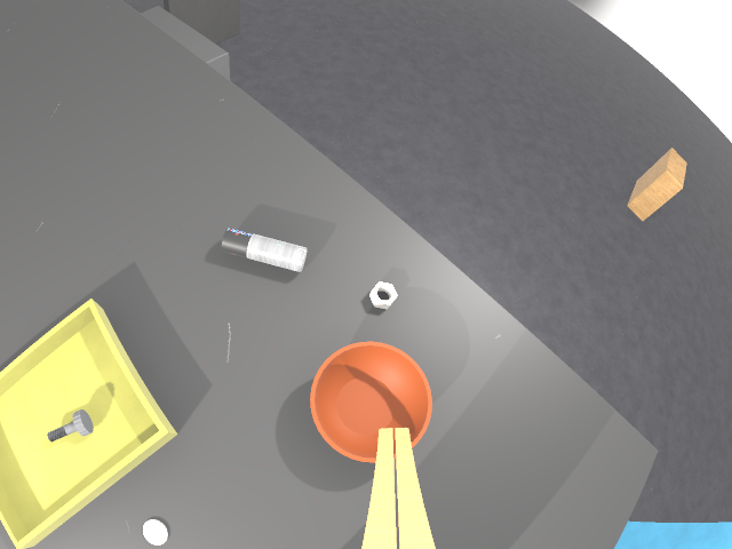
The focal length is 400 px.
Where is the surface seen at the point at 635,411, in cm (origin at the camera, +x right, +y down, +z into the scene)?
(105.1, 54.6, 124.3)

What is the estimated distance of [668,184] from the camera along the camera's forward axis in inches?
58.51

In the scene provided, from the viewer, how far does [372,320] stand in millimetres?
325

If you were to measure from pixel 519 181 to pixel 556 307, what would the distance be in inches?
23.55

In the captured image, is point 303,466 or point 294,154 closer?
point 303,466

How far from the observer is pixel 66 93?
37.6 cm

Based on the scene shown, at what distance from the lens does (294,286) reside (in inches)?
12.83

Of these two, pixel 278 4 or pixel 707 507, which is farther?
pixel 278 4

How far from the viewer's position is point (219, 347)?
29.2cm

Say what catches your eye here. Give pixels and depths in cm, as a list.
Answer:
- bowl [368,398]: 29.3 cm
- coin [154,532]: 21.9 cm
- battery [264,249]: 31.3 cm
- nut [387,289]: 33.4 cm
- bolt [78,424]: 22.4 cm
- tray [47,406]: 23.7 cm

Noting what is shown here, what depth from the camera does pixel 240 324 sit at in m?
0.304

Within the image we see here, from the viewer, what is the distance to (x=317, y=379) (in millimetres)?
266

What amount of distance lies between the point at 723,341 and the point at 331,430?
2.321 meters

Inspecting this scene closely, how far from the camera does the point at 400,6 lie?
2.183 metres

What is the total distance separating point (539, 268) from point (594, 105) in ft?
4.967

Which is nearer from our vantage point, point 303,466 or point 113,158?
point 303,466

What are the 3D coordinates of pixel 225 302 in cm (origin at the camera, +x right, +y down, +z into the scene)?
(-11.4, 2.3, 30.9)

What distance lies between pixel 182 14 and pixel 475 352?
1.895 metres
